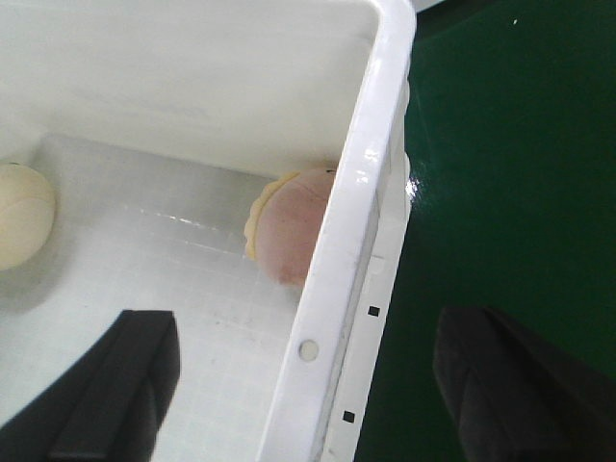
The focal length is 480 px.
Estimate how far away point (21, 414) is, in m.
0.08
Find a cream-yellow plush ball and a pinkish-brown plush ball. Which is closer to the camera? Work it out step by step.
Cream-yellow plush ball: at (26, 194), depth: about 38.8 cm
Pinkish-brown plush ball: at (285, 220), depth: about 31.2 cm
Comparison: 31.2 < 38.8
Closer to the camera: pinkish-brown plush ball
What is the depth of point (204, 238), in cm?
40.3
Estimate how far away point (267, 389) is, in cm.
36.2
